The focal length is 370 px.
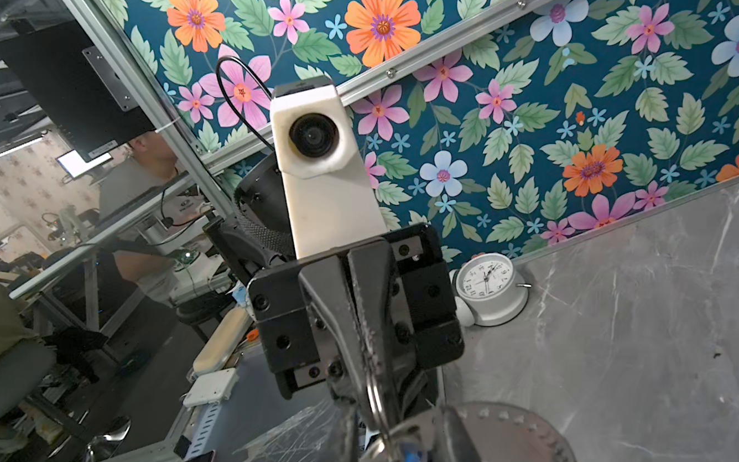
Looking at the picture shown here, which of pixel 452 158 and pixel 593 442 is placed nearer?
pixel 593 442

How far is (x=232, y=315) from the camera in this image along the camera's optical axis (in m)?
0.96

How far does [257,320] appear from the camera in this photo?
0.18 meters

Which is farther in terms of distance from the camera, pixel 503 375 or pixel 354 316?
pixel 503 375

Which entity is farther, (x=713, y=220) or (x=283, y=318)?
(x=713, y=220)

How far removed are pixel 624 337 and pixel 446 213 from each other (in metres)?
0.35

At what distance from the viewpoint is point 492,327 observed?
23.43 inches

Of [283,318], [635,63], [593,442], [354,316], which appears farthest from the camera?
[635,63]

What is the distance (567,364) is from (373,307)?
1.494 ft

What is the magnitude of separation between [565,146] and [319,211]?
0.60 metres

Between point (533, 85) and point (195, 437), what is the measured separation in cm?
84.9

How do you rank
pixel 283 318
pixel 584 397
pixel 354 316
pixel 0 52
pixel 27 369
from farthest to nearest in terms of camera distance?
pixel 27 369, pixel 0 52, pixel 584 397, pixel 283 318, pixel 354 316

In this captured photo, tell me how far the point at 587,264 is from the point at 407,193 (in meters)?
0.33

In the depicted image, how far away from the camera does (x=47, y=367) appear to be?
2292 millimetres

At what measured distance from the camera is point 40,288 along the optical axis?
2.311ft

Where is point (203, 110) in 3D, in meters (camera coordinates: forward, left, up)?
(0.657, 0.282, 0.196)

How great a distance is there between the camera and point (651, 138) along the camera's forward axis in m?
0.62

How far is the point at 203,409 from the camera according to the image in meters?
0.79

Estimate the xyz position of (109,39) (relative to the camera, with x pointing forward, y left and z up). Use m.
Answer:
(0.584, 0.392, 0.274)

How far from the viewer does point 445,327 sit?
19.4 centimetres

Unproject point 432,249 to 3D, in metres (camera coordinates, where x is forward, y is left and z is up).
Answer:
(0.200, -0.035, -0.009)

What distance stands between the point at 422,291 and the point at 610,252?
536mm

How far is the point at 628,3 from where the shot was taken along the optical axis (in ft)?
1.72
